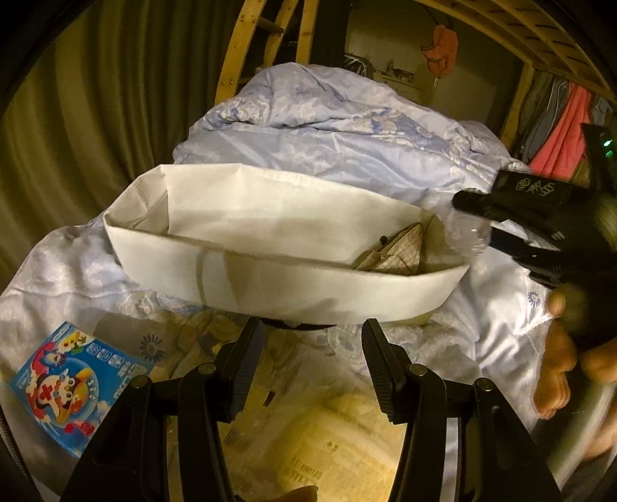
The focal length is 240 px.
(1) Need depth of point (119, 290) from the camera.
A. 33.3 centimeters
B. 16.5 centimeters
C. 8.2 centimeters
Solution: B
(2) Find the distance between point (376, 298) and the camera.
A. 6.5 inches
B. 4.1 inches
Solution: A
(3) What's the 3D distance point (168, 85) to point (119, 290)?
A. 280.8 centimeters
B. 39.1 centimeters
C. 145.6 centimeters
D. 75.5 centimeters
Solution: C
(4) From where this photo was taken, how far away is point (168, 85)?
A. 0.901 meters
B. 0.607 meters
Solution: A
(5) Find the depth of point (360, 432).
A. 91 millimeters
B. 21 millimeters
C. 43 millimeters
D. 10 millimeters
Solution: A
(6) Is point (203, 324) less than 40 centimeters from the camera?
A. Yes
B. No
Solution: A
